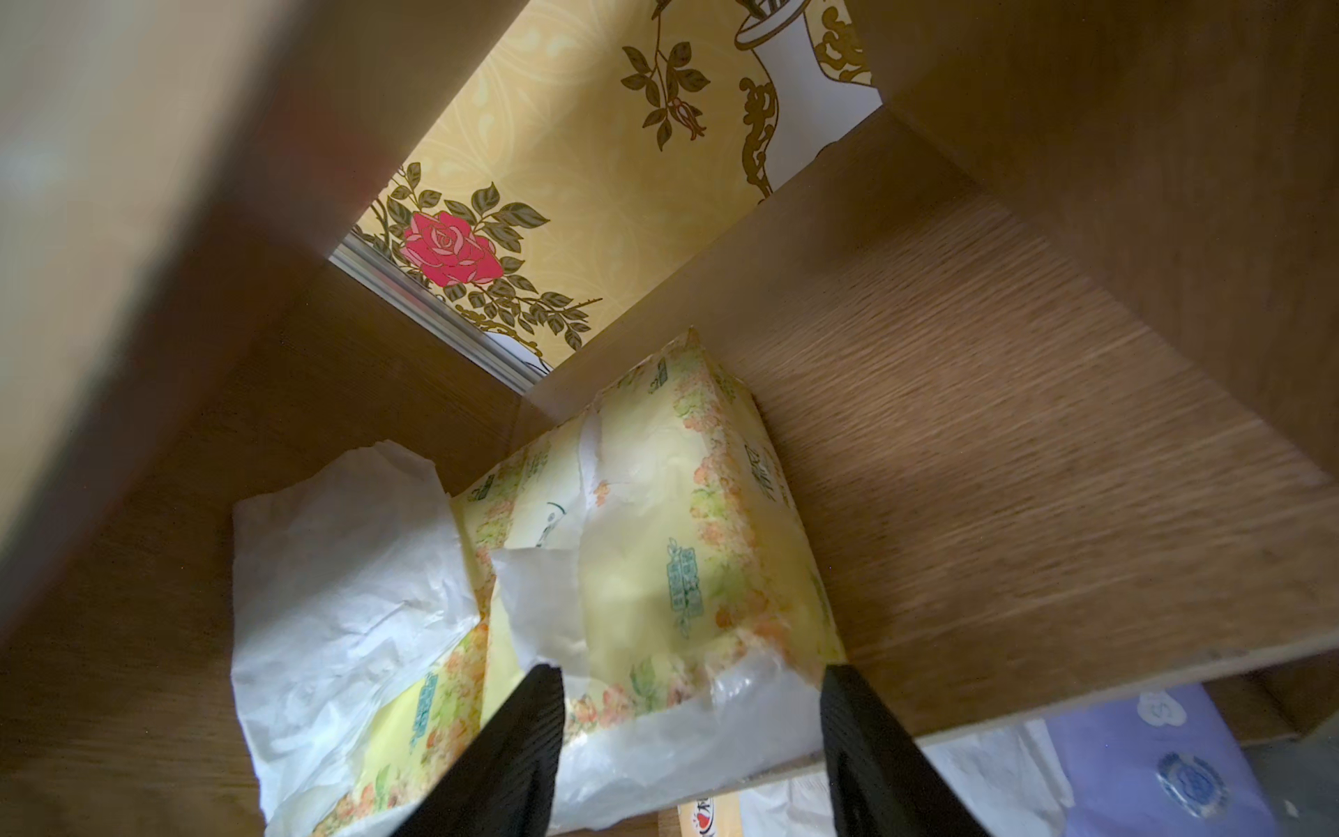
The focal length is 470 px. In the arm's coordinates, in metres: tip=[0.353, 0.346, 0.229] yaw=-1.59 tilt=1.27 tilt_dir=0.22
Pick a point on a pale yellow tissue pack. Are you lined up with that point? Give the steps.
Pale yellow tissue pack: pixel (657, 489)
Spot straight below the gripper: (699, 694)
Gap right in the picture ≈ -0.009 m
Gap up in the picture ≈ 0.048 m
Picture right, in the arm's axes = (cos(yaw), sin(yaw)) = (cos(-1.59), sin(-1.59)) = (-0.019, -1.000)
Picture up, in the arm's axes = (-sin(yaw), cos(yaw)) = (1.000, -0.019)
Move = gap right × picture right + gap up × picture up = -0.009 × (-0.019, -1.000) + 0.048 × (1.000, -0.019) = (0.048, 0.008) m
Target = tip + move = (0.353, 0.346) + (0.048, 0.008) = (0.401, 0.354) m
Distance to move = √(0.048² + 0.008²) = 0.049 m
Lined up (within 0.02 m)? 0.049 ≥ 0.02, so no
